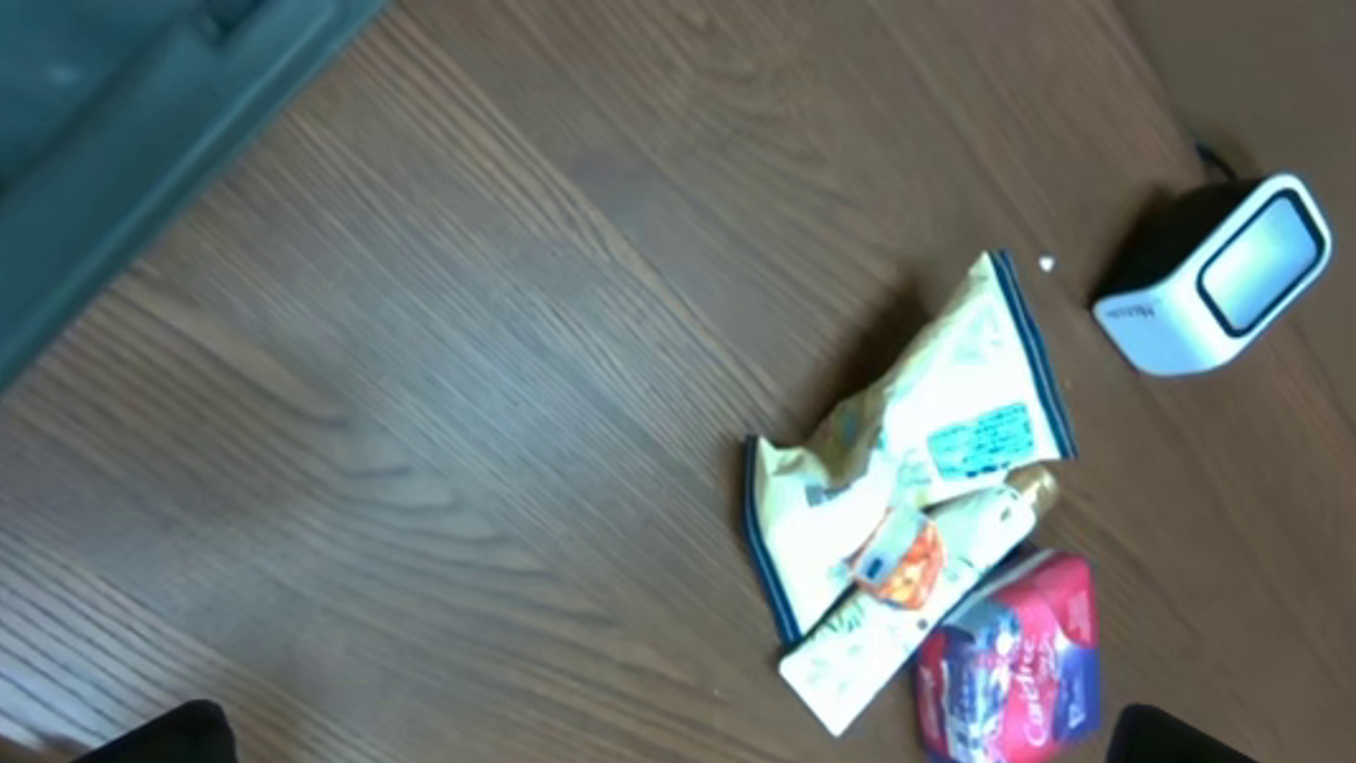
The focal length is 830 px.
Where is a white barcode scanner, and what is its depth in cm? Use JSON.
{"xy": [1225, 254], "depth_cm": 53.1}
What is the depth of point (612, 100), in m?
0.424
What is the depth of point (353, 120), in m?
0.376
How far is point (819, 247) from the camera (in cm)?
48.6
